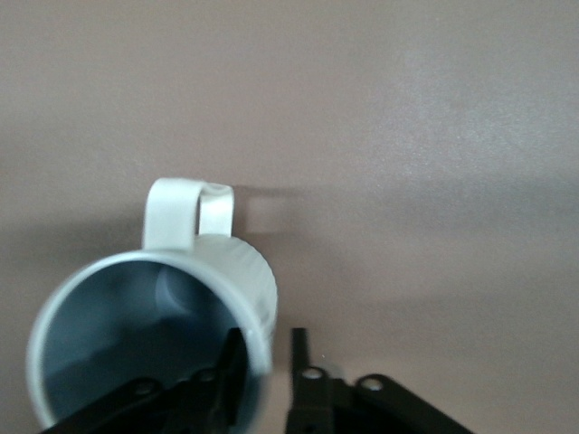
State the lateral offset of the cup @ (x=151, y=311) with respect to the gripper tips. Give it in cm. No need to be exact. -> left: 6 cm
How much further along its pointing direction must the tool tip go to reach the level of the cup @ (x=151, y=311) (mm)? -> 17 mm
